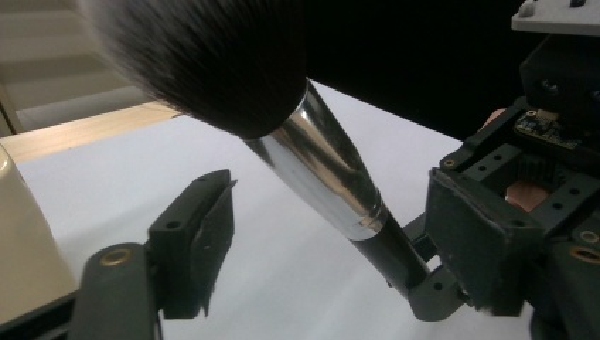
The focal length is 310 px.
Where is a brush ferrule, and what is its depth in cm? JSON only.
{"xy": [307, 150], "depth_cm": 7.2}
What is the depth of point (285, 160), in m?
0.07
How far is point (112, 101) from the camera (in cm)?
144.6
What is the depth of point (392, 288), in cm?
23.7
